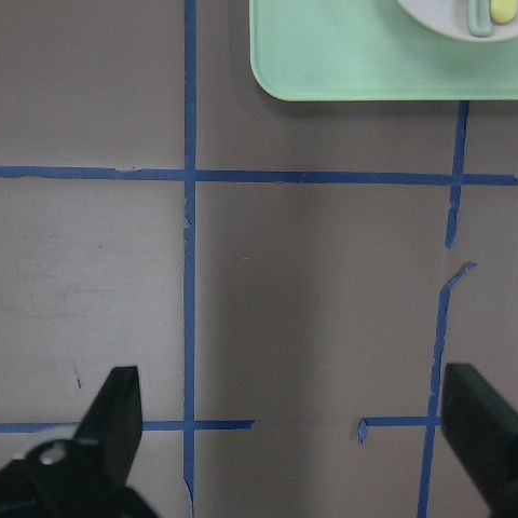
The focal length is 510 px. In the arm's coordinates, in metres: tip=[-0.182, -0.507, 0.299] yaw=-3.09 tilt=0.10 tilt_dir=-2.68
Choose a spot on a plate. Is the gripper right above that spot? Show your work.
Plate: at (445, 16)
Going straight down, the gripper lands at: (244, 245)
Offset right in the picture ≈ 0.170 m
Offset up in the picture ≈ 0.188 m
Picture right, in the arm's axes = (cos(yaw), sin(yaw)) = (cos(-3.09), sin(-3.09)) = (-0.999, -0.052)
Picture up, in the arm's axes = (-sin(yaw), cos(yaw)) = (0.052, -0.999)
Move = offset right * picture right + offset up * picture up = 0.170 * (-0.999, -0.052) + 0.188 * (0.052, -0.999) = (-0.160, -0.197) m
Goal = tip + move = (-0.182, -0.507) + (-0.160, -0.197) = (-0.342, -0.704) m
Distance to move = sqrt((-0.160)^2 + (-0.197)^2) = 0.254 m
Lined up (within 0.02 m)? 0.254 >= 0.02, so no
